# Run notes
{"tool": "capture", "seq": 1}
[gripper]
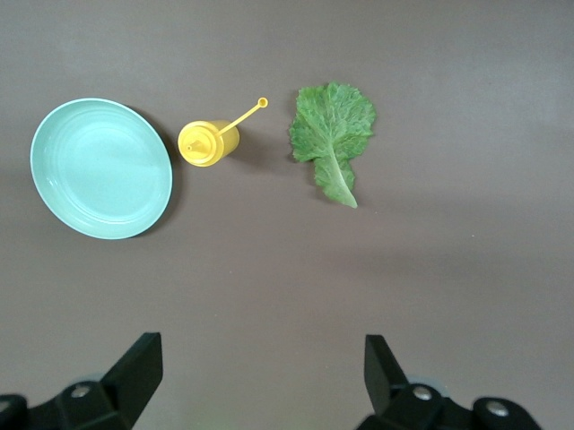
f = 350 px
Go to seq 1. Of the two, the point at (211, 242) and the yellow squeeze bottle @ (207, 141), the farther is the point at (211, 242).
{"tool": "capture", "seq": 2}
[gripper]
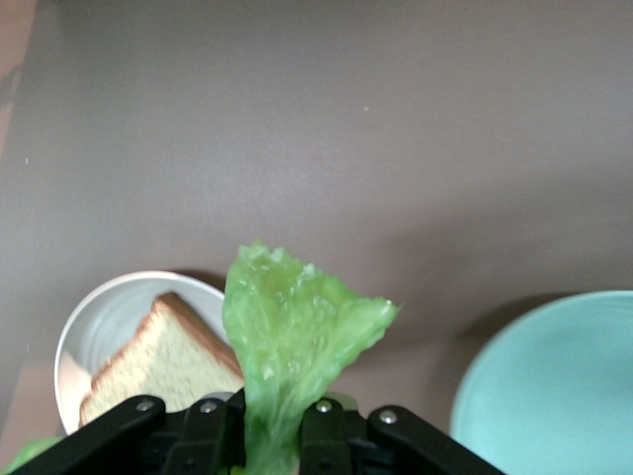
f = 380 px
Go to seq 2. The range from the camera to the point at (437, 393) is 27.5 cm.
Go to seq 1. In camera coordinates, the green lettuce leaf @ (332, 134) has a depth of 46.9 cm.
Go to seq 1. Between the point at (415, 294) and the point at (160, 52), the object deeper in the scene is the point at (415, 294).
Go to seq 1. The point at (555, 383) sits 58.5 cm from the camera.
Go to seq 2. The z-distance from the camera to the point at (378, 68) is 26.0 cm.
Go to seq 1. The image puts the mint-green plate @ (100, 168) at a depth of 49.8 cm.
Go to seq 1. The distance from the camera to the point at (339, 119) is 46.9 cm.
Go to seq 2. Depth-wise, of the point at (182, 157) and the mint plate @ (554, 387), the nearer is the mint plate @ (554, 387).
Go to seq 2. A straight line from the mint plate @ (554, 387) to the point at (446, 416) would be 7.5 cm long.
